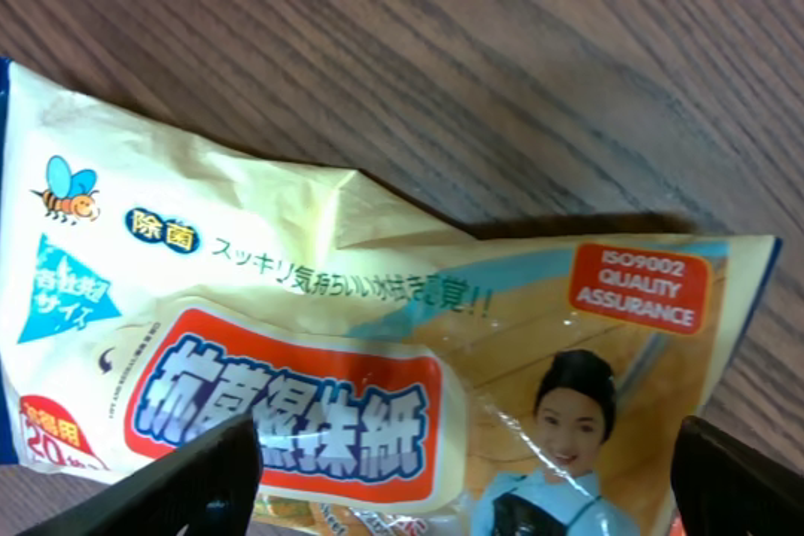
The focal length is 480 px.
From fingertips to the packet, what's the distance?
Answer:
0.7 inches
